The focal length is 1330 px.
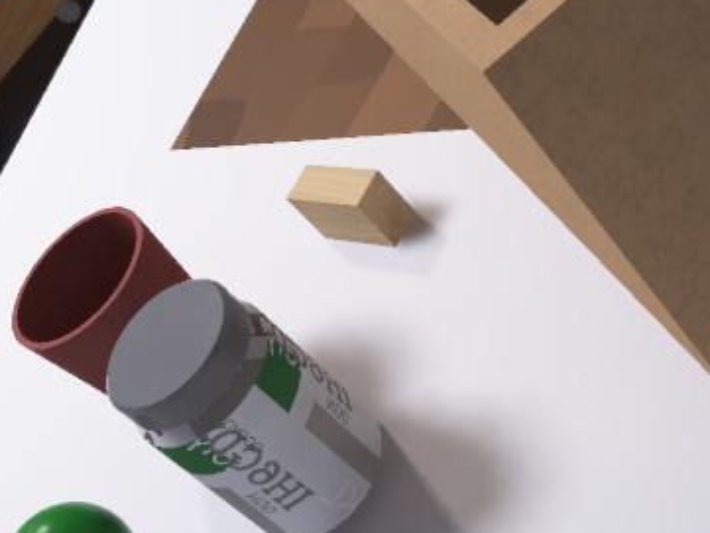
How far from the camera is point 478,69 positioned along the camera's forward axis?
0.34 m

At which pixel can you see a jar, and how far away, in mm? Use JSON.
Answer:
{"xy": [244, 410], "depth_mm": 463}

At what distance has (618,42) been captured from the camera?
347mm

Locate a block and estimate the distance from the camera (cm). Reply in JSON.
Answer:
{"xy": [351, 205], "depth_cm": 57.5}

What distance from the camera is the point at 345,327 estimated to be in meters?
0.58

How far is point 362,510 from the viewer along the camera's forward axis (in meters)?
0.51

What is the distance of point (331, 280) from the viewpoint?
605 millimetres

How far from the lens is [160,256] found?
1.737 ft

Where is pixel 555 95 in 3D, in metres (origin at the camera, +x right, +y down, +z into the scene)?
(0.053, -0.045, 0.349)

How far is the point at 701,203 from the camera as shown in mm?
387

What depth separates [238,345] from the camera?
46.2cm
